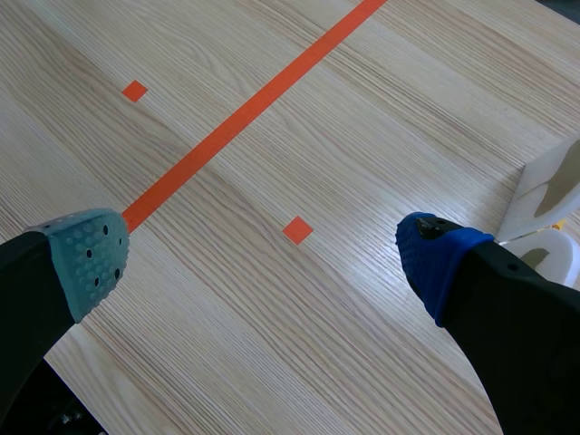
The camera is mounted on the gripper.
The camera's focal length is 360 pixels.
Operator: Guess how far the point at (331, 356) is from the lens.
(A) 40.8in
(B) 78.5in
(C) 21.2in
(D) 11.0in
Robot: D
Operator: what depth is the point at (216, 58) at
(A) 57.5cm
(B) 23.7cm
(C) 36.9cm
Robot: C
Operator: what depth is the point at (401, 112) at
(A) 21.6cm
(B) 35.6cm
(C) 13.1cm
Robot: B
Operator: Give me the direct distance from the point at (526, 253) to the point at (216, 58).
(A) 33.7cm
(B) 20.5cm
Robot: A
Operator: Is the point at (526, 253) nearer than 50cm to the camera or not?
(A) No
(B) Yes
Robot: B
